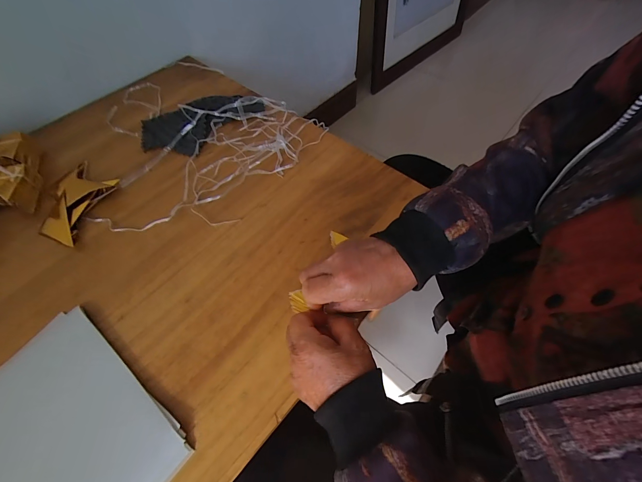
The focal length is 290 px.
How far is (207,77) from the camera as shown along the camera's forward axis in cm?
60.1

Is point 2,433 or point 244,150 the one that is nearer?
point 2,433

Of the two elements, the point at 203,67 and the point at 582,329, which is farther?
the point at 203,67

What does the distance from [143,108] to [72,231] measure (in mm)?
267

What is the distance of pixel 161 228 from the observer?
408 mm

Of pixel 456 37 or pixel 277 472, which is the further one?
pixel 456 37

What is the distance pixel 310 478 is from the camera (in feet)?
0.88

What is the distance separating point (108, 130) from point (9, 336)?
355 mm

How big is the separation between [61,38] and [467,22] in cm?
186.0

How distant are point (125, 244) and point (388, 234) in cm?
35.3

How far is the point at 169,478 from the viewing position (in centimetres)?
26.5

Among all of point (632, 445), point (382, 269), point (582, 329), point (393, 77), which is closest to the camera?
point (632, 445)

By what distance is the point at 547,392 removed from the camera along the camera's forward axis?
0.16m

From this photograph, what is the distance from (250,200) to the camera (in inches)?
16.90

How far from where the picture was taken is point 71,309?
350mm

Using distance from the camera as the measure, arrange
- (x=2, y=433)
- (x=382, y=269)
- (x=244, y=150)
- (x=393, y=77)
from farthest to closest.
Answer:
(x=393, y=77)
(x=244, y=150)
(x=2, y=433)
(x=382, y=269)

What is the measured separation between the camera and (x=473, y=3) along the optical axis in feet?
5.25

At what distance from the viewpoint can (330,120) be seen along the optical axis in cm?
119.7

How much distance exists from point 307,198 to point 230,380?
254mm

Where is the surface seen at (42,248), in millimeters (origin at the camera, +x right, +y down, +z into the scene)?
(-376, 10, 394)

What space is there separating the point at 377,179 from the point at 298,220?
0.14 m

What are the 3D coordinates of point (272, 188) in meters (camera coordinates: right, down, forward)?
(-0.074, -0.079, 0.442)

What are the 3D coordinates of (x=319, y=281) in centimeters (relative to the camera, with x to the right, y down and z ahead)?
(-0.1, 3.7, 26.7)
